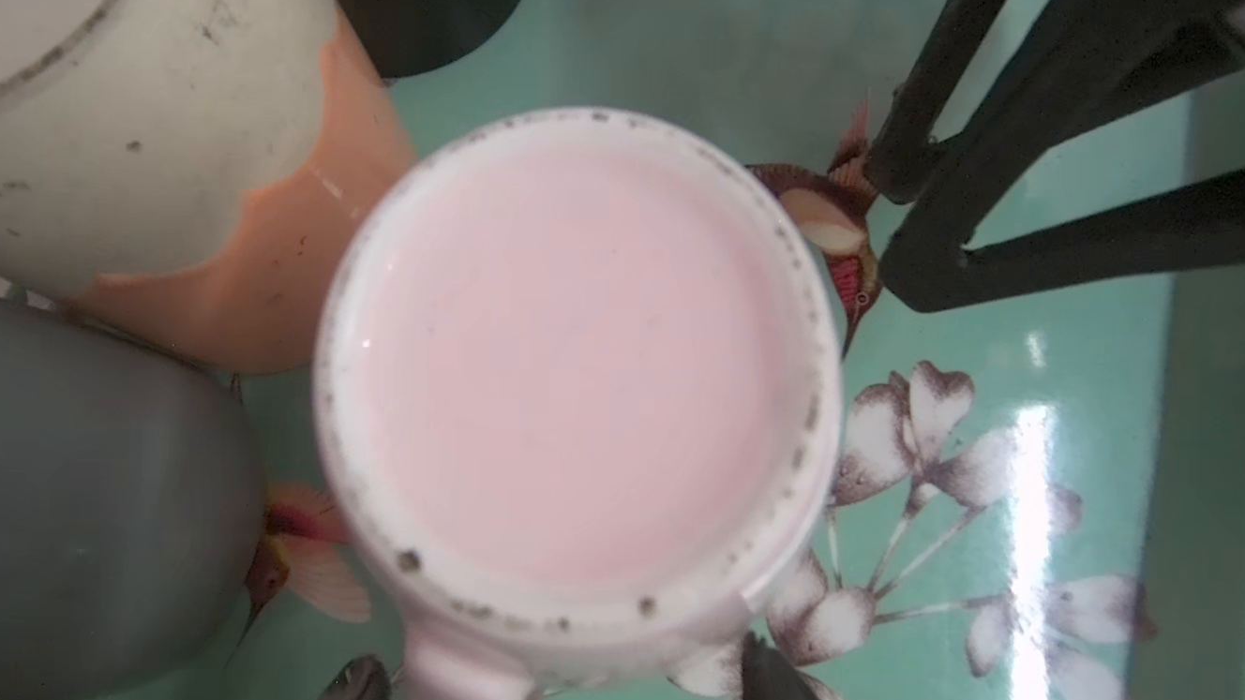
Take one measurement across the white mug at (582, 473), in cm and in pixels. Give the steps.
Actual span ≈ 5.6 cm
Edge pixels: (351, 528), (842, 412)
Span in the image = √((842 - 351)² + (528 - 412)²) = 505 px
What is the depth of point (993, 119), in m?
0.11
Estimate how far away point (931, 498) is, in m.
0.15
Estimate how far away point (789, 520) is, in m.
0.07
